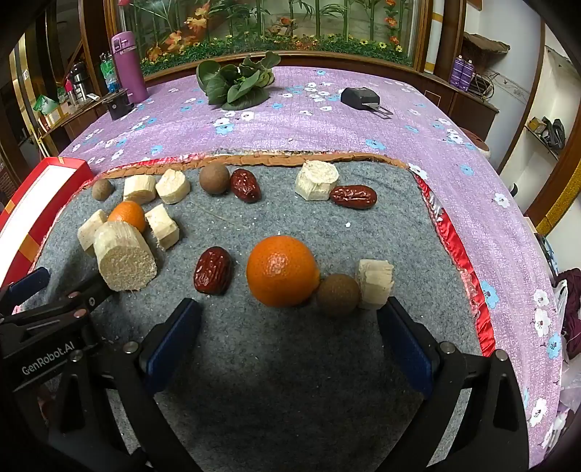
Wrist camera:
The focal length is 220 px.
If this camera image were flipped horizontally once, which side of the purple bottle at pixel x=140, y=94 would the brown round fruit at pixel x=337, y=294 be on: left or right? Left.
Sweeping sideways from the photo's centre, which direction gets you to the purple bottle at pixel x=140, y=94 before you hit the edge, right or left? Left.
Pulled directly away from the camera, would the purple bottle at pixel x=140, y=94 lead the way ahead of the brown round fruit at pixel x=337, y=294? Yes.
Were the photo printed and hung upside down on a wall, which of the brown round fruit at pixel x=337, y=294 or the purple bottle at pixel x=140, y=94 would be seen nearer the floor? The purple bottle.
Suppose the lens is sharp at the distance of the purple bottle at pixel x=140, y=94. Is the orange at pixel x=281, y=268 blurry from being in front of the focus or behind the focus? In front of the focus.
